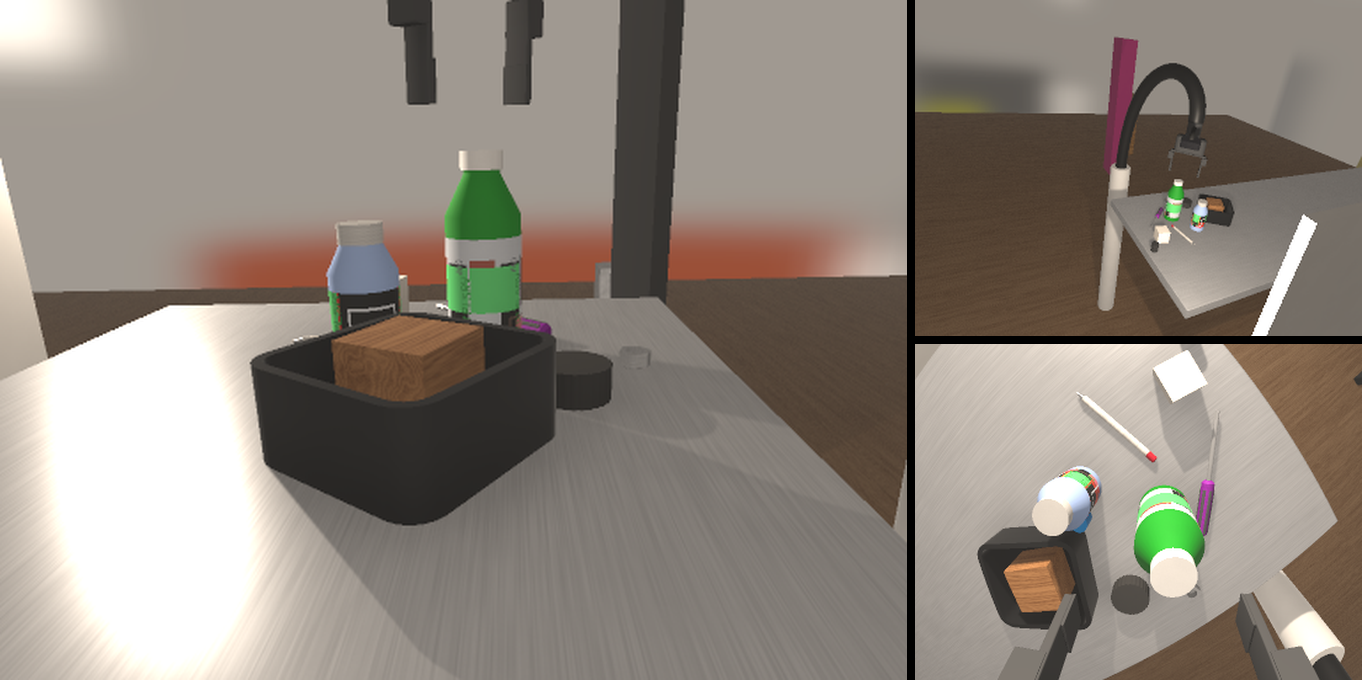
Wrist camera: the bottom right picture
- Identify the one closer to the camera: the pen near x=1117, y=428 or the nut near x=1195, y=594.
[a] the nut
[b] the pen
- b
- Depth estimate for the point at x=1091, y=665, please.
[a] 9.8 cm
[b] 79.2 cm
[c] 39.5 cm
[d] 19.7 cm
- c
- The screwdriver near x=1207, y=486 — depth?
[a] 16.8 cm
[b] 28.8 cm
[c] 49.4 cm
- b
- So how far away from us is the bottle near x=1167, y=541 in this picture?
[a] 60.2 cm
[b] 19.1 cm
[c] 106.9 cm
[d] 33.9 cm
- b
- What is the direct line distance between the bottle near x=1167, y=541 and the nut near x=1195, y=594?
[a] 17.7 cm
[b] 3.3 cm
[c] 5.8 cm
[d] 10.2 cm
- a
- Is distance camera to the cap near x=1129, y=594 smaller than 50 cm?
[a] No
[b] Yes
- b
